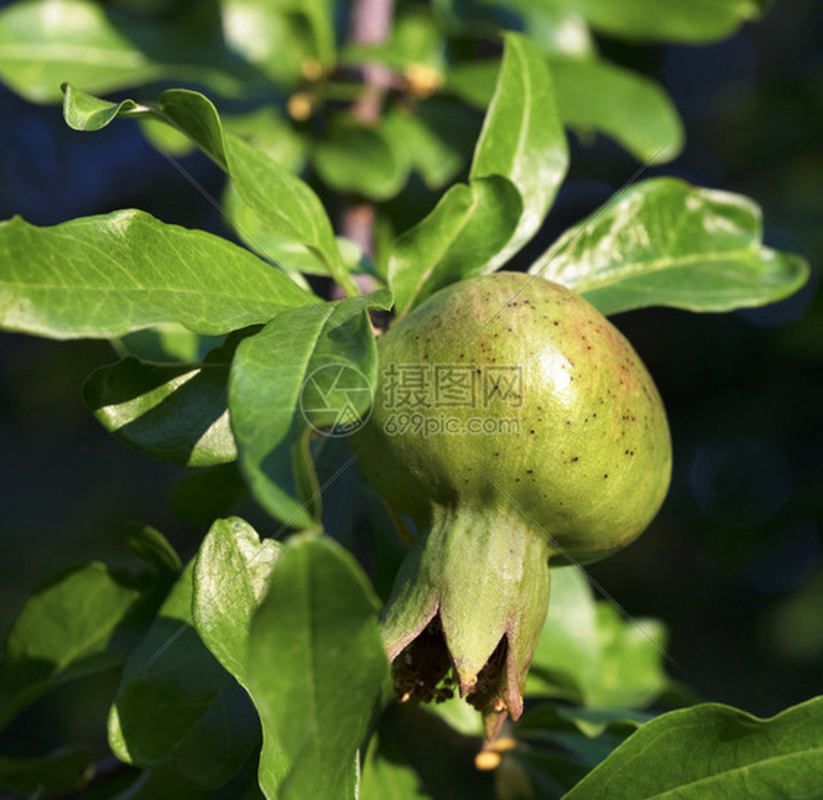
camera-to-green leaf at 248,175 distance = 252 millimetres
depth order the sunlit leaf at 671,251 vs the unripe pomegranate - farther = the sunlit leaf
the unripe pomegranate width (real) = 50 millimetres
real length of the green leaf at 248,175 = 63 millimetres
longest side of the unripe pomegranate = 74 millimetres
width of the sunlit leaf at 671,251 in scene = 26 millimetres
